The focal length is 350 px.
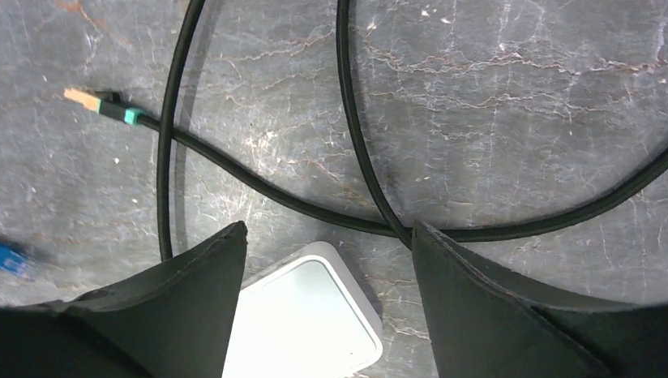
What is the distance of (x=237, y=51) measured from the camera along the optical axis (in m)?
0.19

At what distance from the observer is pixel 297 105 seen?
188mm

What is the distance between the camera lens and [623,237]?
17.9cm

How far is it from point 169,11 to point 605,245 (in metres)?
0.26

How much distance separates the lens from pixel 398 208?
19.1 cm

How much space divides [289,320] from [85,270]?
0.14 meters

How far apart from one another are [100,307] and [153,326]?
1.5cm

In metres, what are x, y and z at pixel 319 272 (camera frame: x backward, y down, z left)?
(-0.180, 0.043, 0.008)

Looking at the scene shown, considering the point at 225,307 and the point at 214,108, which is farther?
the point at 214,108

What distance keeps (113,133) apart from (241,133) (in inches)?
3.16

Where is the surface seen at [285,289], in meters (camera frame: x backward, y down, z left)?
(-0.184, 0.053, 0.025)

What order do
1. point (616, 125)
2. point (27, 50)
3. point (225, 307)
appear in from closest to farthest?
point (225, 307), point (616, 125), point (27, 50)

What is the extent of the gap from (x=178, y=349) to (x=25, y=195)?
8.39 inches

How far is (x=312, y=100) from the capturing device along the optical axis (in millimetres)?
186

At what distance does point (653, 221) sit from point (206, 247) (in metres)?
0.21

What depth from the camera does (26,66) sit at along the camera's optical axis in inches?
8.02

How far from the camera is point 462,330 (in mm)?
92

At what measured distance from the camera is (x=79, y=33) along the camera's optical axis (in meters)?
0.20

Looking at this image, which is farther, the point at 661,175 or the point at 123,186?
the point at 123,186

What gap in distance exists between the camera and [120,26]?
0.19 m

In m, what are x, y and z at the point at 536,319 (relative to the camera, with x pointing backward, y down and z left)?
(-0.059, 0.022, -0.034)

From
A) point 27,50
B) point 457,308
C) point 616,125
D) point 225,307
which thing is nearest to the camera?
point 457,308
